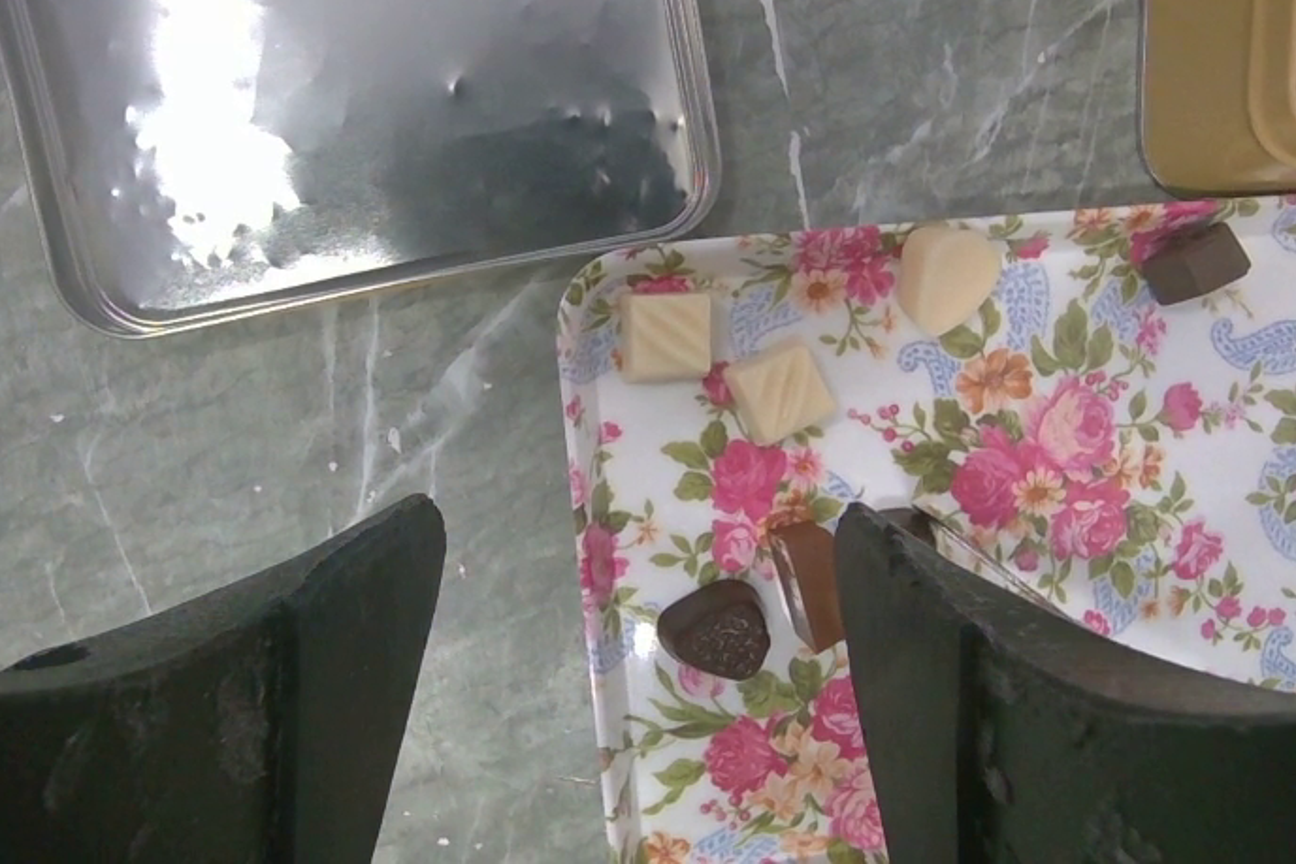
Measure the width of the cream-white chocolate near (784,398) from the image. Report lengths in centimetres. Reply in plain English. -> Something like 2.7 centimetres.
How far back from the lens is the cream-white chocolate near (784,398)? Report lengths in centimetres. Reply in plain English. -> Maybe 24.0 centimetres.
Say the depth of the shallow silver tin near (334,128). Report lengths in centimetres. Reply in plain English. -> The shallow silver tin near (334,128) sits about 23.3 centimetres away.
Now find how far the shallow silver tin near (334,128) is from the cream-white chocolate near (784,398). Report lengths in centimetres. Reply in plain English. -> Around 15.2 centimetres, point to point.
